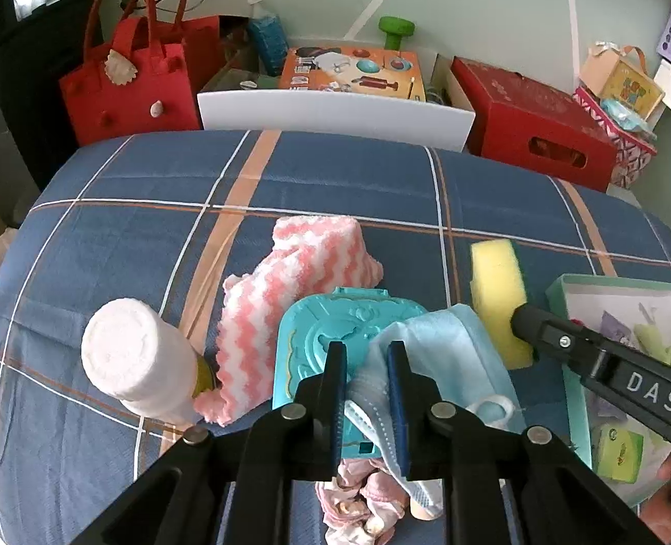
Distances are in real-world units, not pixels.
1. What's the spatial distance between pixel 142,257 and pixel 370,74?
Around 42.5 centimeters.
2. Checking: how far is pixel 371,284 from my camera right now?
23.7 centimeters, roughly.
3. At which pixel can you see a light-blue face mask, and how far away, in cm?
445,348, 12.2 centimeters
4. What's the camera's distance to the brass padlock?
There isn't a brass padlock in this view.
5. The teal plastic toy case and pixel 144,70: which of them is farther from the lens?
Pixel 144,70 is the more distant one.
